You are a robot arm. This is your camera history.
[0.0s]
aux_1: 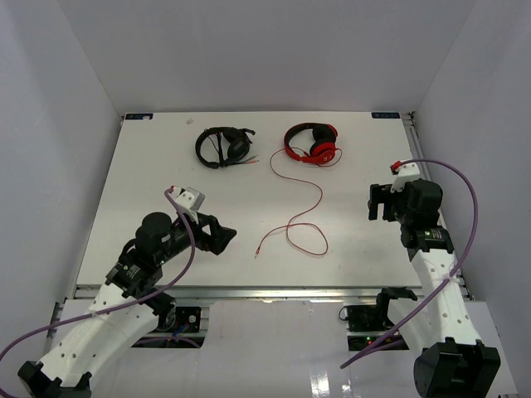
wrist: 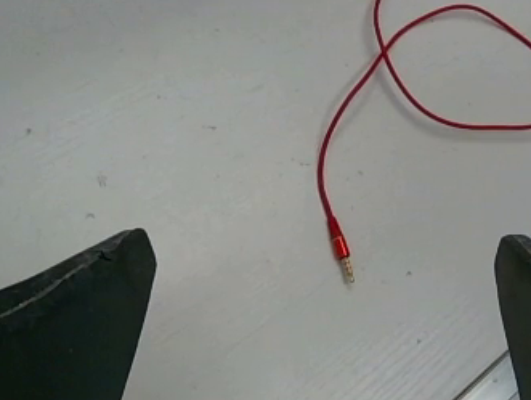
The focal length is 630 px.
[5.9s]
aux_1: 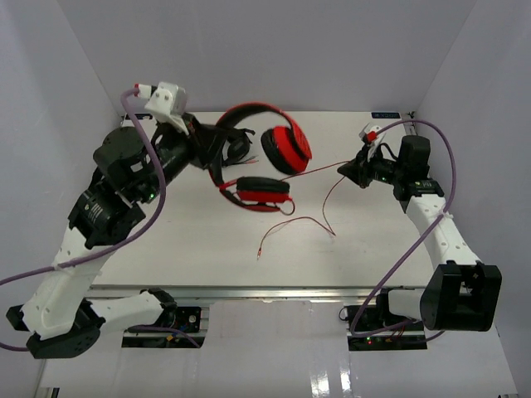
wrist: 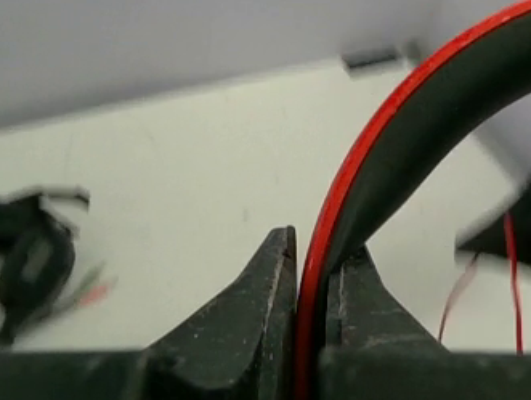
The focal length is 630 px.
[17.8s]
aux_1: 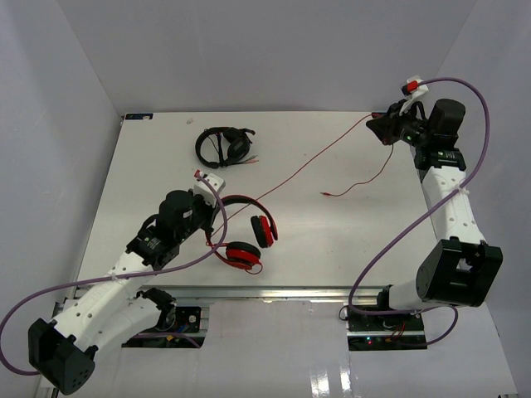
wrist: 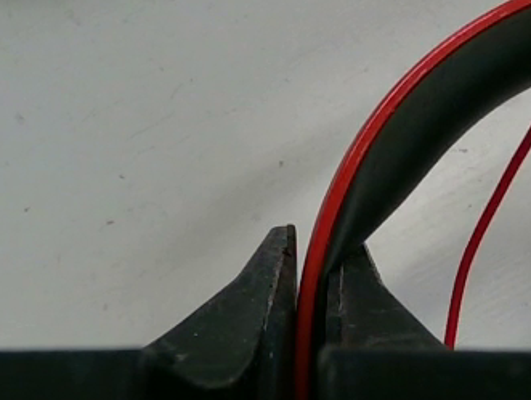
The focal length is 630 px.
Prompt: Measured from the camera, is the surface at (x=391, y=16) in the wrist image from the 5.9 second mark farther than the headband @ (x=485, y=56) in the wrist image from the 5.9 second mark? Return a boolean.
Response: True

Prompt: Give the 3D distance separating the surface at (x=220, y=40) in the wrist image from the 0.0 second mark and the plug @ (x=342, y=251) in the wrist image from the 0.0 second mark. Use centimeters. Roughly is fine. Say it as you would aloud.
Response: Fifteen centimetres

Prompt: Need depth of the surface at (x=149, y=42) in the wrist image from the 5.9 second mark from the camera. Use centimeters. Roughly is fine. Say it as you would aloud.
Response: Eighty centimetres

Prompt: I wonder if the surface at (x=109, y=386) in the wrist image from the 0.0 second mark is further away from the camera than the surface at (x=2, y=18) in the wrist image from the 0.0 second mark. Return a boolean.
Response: False

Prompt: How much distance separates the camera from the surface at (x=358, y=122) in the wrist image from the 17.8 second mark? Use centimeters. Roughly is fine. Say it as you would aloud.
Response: Thirty-three centimetres

